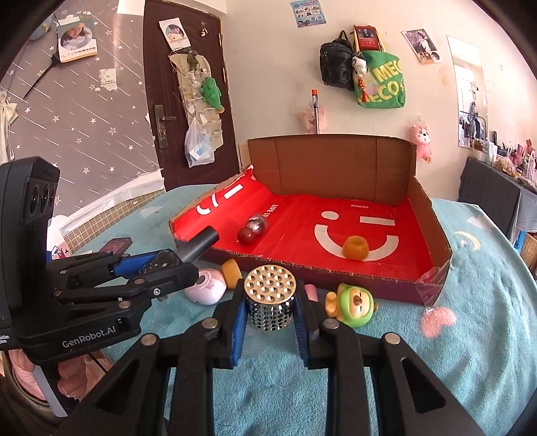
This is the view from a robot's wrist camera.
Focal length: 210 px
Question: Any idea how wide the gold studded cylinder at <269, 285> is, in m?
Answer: About 0.022 m.

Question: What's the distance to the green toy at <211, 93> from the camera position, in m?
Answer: About 1.079 m.

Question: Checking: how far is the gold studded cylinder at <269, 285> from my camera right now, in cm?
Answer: About 9.8 cm.

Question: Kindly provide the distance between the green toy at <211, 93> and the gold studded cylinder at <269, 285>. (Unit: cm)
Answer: About 140.8 cm.

